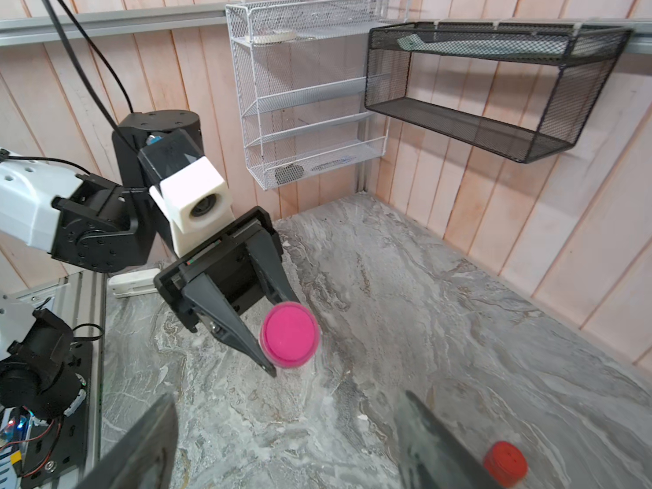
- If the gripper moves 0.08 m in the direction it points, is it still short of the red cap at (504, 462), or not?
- yes
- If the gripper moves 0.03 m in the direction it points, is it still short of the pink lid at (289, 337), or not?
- yes
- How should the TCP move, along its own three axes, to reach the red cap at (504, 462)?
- right 0.235 m, down 0.258 m, forward 0.128 m
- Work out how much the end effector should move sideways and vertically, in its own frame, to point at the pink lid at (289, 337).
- left 0.001 m, down 0.030 m
